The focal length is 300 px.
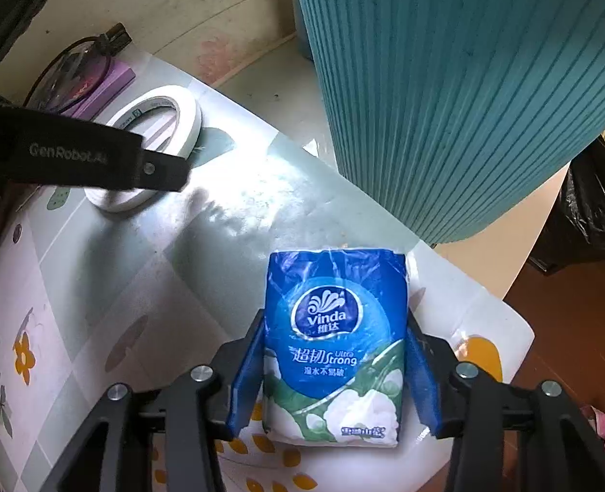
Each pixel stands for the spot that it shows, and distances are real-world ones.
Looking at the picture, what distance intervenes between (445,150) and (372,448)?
0.14 metres

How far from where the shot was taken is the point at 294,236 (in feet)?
0.47

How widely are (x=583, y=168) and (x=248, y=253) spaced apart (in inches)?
23.19

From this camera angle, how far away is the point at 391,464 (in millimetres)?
96

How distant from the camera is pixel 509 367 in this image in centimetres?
10.1

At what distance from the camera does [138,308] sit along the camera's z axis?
5.70 inches

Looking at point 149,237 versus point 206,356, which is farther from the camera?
point 149,237

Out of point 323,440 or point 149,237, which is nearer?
point 323,440

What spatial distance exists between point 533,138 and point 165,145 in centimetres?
21.7

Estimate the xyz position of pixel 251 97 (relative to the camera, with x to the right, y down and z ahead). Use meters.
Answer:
(-0.074, -0.203, 0.373)

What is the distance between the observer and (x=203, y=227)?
0.506 feet

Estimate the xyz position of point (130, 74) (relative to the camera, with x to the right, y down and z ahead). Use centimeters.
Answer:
(-17.5, -16.7, 22.5)

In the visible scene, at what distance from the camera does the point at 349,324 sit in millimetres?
99

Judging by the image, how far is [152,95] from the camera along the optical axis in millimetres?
193

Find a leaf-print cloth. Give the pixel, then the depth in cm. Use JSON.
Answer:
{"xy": [90, 282], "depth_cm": 15.7}

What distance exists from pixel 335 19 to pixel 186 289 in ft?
0.49

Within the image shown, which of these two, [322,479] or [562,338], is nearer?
[322,479]

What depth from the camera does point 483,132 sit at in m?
0.11
